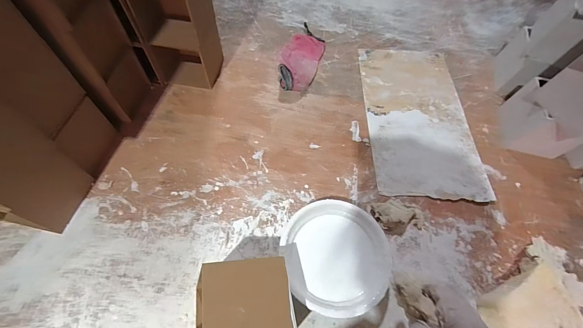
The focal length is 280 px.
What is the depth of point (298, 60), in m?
0.64
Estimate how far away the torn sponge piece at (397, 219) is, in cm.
51.2
